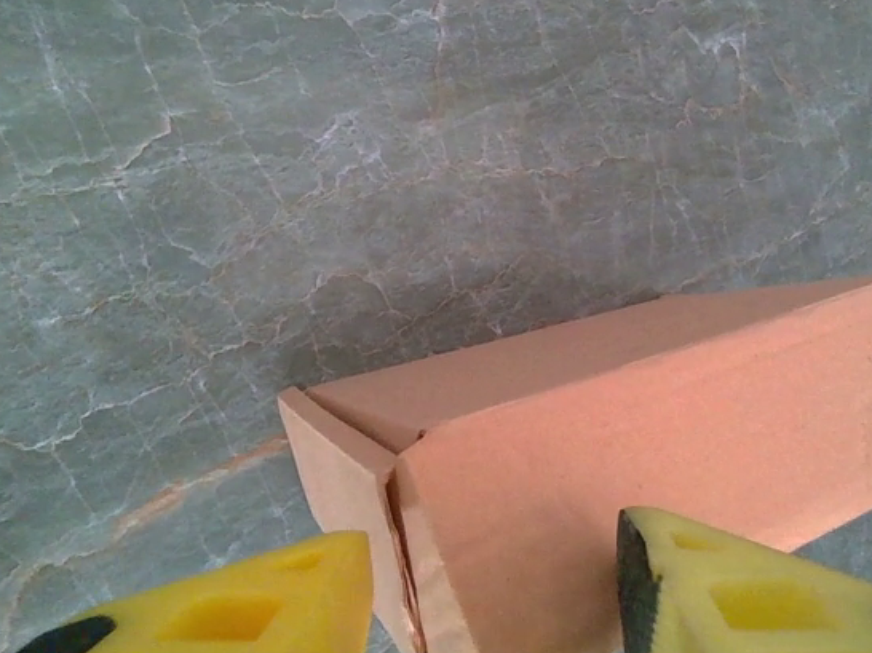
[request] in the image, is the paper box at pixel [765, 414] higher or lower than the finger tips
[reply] higher
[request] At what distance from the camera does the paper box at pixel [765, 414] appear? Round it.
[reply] roughly 12 centimeters
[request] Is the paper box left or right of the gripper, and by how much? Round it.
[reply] right by 5 centimeters
